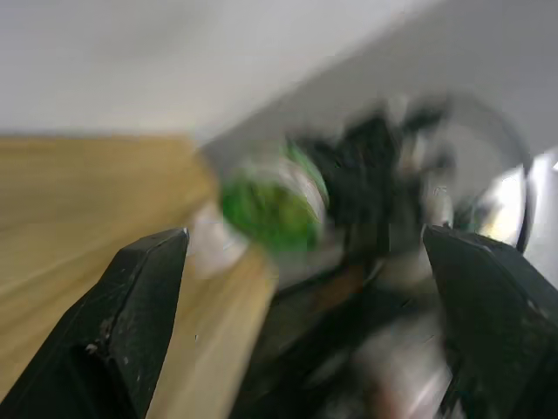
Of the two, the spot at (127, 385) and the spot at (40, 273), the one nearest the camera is the spot at (127, 385).
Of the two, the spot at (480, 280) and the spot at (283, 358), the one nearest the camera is the spot at (480, 280).
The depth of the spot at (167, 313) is 0.084 m.
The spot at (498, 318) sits 0.068 m from the camera.
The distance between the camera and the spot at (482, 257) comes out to 0.074 m.
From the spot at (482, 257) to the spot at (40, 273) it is 0.220 m.
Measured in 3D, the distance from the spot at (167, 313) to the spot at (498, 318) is 0.073 m.
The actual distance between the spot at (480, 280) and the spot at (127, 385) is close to 0.075 m.
